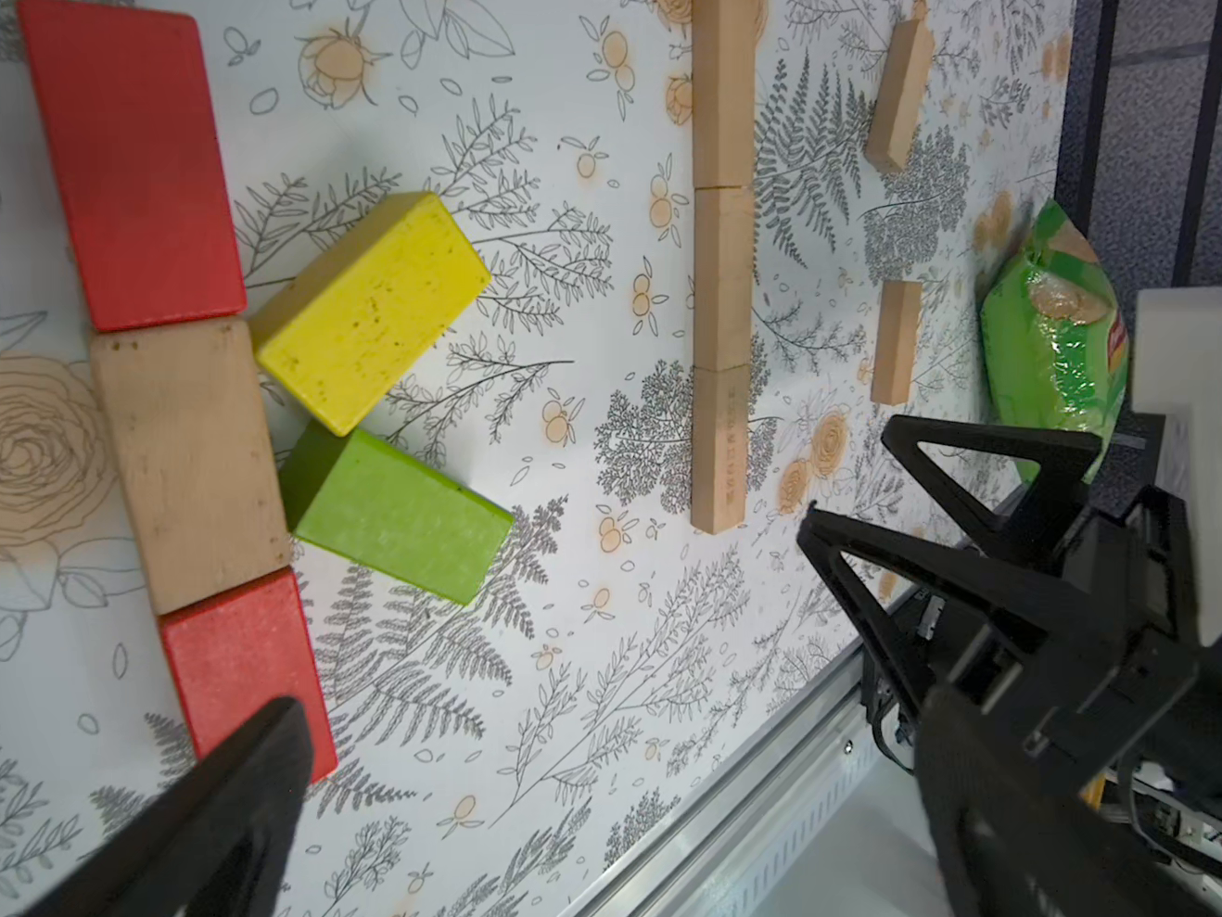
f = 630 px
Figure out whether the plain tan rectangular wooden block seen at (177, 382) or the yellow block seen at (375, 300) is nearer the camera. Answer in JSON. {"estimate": "plain tan rectangular wooden block"}
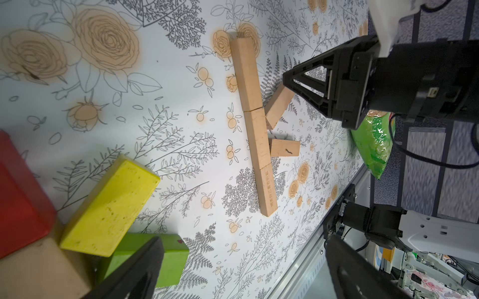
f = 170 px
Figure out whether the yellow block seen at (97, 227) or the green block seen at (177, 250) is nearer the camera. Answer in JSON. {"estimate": "yellow block"}
